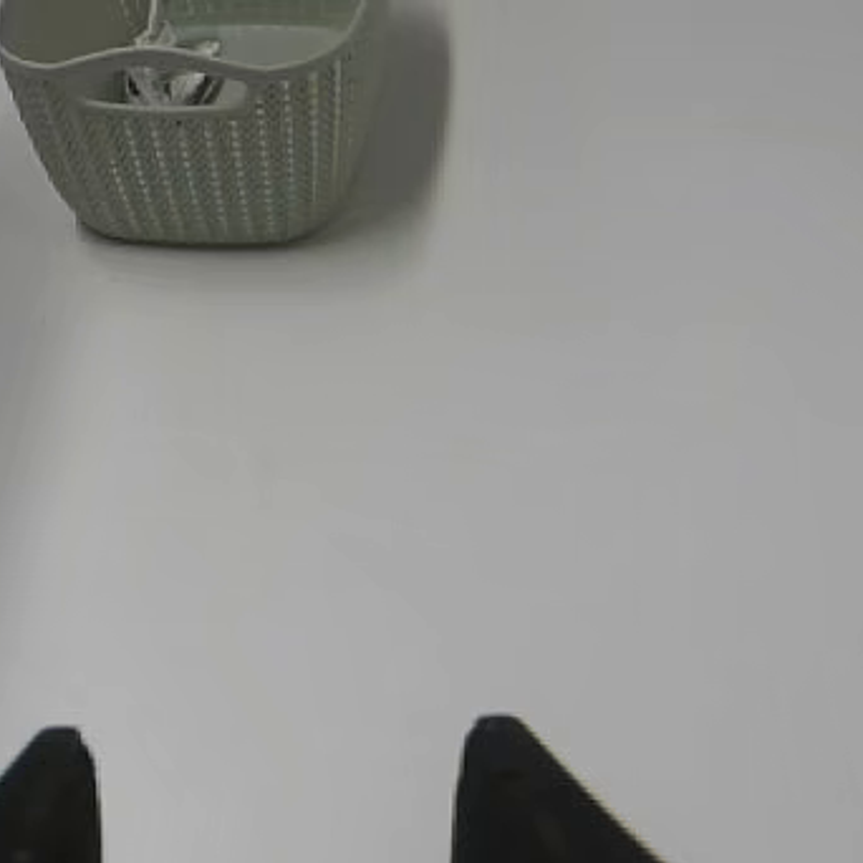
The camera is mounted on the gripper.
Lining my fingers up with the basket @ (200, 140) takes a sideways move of 2.3 cm to the left.
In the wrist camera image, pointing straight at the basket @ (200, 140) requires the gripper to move up.
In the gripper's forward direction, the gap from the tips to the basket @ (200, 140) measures 40.5 cm.
